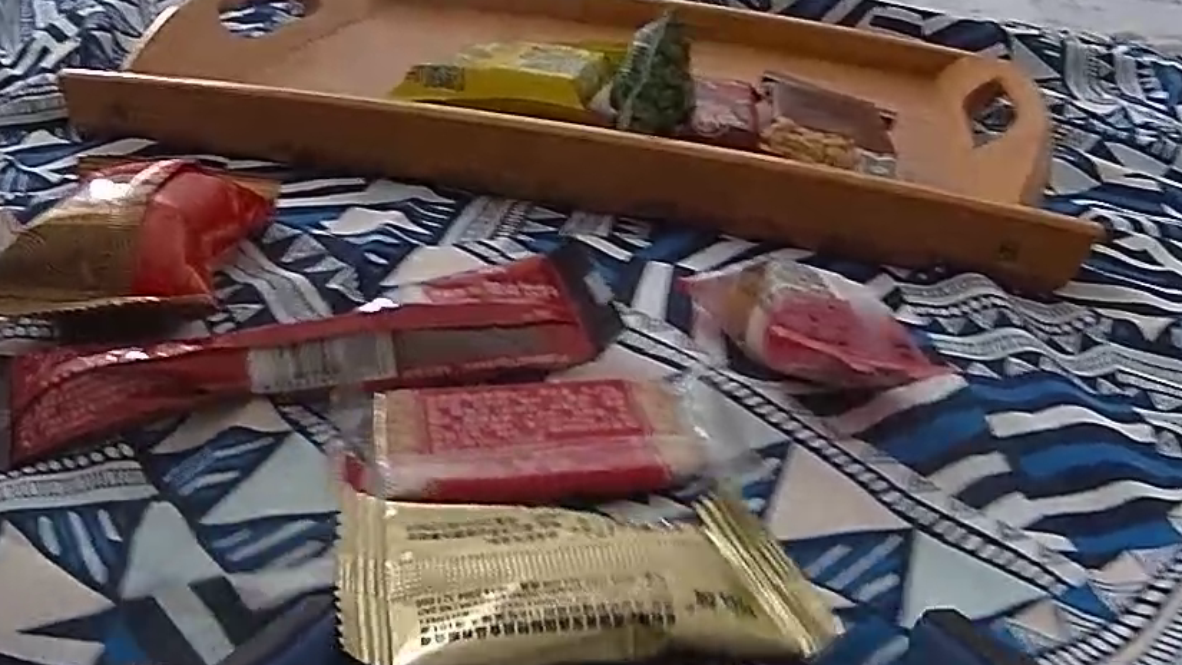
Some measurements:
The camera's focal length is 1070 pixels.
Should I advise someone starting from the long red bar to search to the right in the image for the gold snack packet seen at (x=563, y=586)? Yes.
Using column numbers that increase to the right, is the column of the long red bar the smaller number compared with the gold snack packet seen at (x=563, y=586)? Yes.
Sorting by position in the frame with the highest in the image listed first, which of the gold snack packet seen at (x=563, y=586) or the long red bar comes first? The long red bar.
